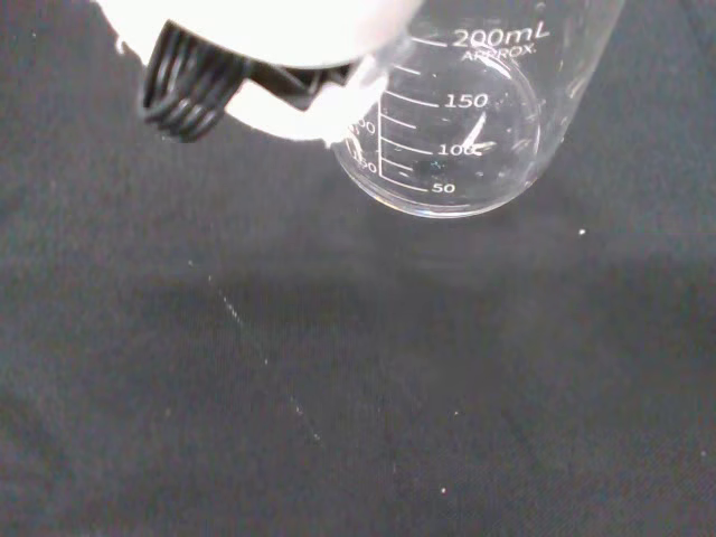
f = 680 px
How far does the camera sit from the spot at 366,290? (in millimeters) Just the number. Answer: 186
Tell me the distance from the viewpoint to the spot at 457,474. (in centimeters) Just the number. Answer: 16.1
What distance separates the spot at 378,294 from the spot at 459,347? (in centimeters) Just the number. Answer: 2.6
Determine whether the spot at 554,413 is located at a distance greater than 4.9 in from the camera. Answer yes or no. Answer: yes
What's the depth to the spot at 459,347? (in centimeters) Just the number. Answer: 17.8
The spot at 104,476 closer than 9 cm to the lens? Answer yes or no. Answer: no
